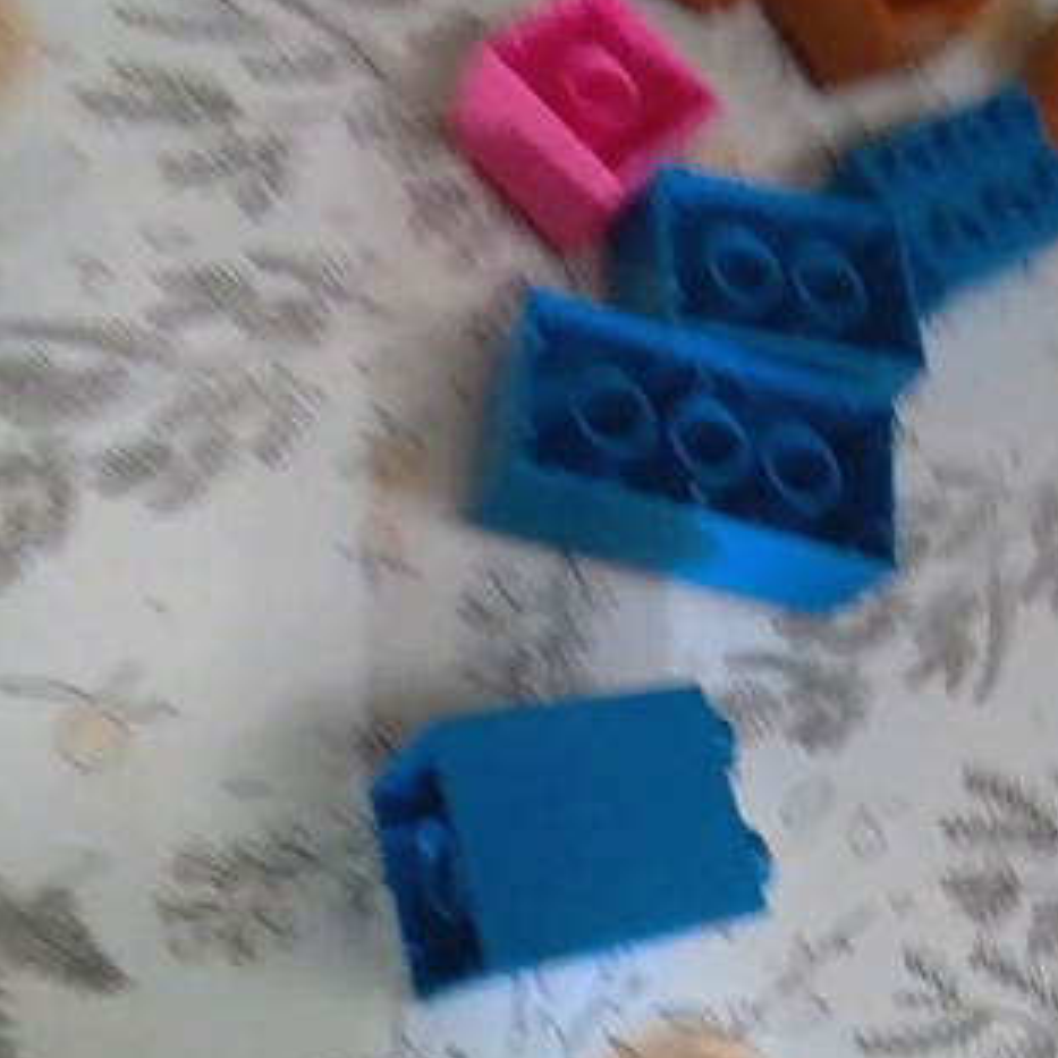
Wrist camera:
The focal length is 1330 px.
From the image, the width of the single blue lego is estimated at 3.1 cm.
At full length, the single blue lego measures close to 4.9 cm.
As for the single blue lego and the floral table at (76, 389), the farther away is the floral table.
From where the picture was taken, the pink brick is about 21.3 cm away.
